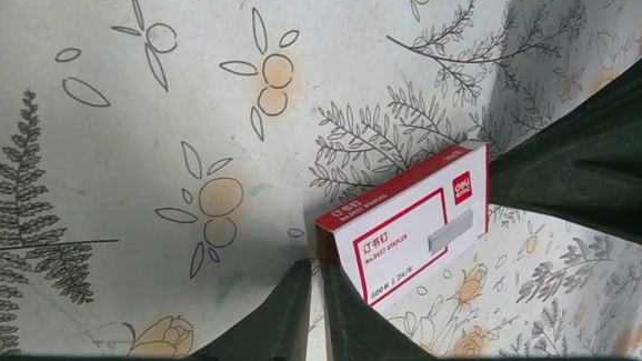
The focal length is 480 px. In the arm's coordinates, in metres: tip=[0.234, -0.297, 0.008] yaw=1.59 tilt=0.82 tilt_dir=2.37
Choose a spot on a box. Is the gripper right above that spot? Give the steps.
Box: pixel (395, 232)
Where the gripper would land: (310, 266)
Gap right in the picture ≈ 0.025 m
Gap up in the picture ≈ 0.010 m
Picture right, in the arm's axes = (cos(yaw), sin(yaw)) = (cos(1.59), sin(1.59)) = (-0.019, 1.000)
Picture up, in the arm's axes = (-sin(yaw), cos(yaw)) = (-1.000, -0.019)
Move = gap right × picture right + gap up × picture up = 0.025 × (-0.019, 1.000) + 0.010 × (-1.000, -0.019) = (-0.010, 0.025) m
Goal = tip + move = (0.234, -0.297) + (-0.010, 0.025) = (0.224, -0.272) m
Length of the move = √((-0.010)² + 0.025²) = 0.027 m
Lined up (within 0.02 m)? 0.027 ≥ 0.02, so no
